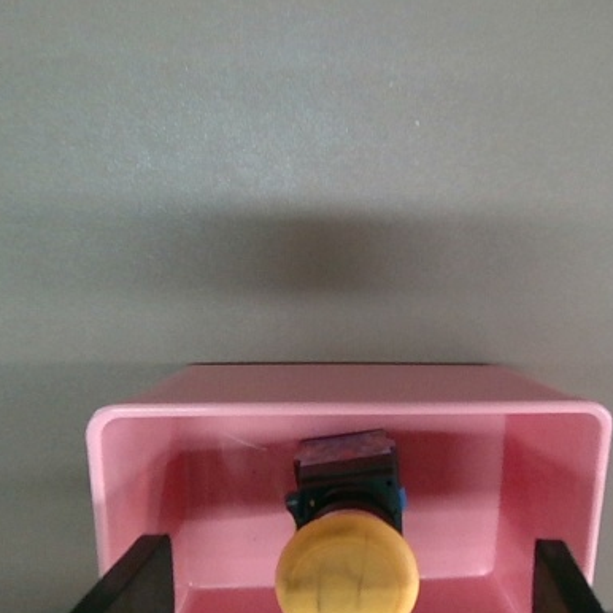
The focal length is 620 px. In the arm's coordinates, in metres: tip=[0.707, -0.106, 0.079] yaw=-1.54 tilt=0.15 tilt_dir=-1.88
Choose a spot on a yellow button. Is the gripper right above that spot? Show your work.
Yellow button: at (345, 580)
Spot straight below the gripper: (359, 554)
Offset right in the picture ~ -0.004 m
Offset up in the picture ~ -0.006 m
Picture right, in the arm's axes = (cos(yaw), sin(yaw)) = (cos(-1.54), sin(-1.54)) = (0.031, -1.000)
Picture up, in the arm's axes = (-sin(yaw), cos(yaw)) = (1.000, 0.031)
Move = offset right * picture right + offset up * picture up = -0.004 * (0.031, -1.000) + (-0.006) * (1.000, 0.031) = (-0.006, 0.004) m
Goal = tip + move = (0.707, -0.106) + (-0.006, 0.004) = (0.701, -0.102) m
Length of the move = sqrt((-0.006)**2 + 0.004**2) = 0.007 m
Lined up (within 0.02 m)? 0.007 < 0.02, so yes
